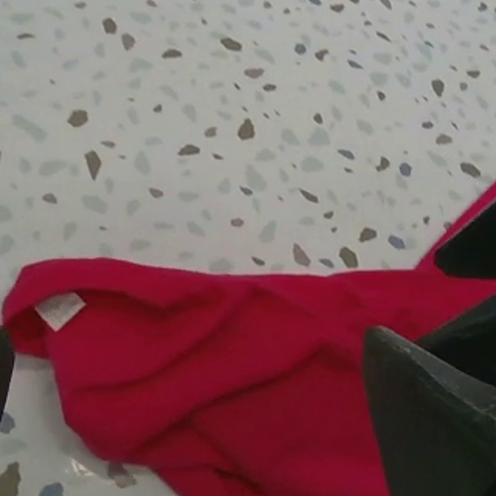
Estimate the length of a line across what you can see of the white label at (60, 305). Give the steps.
Real size ≈ 2.4 cm
Endpoints: (45, 320), (74, 293)
Size in the image = sqrt((74 - 45)^2 + (320 - 293)^2) = 40 px
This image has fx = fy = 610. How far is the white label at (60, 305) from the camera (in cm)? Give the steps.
Depth = focal length * real size / size in the image = 610 * 2.4 / 40 = 36.6 cm
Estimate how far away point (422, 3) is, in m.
0.678
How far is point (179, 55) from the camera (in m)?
0.541
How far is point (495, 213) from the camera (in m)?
0.229
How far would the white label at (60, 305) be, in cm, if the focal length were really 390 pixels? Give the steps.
Depth = focal length * real size / size in the image = 390 * 2.4 / 40 = 23.4 cm
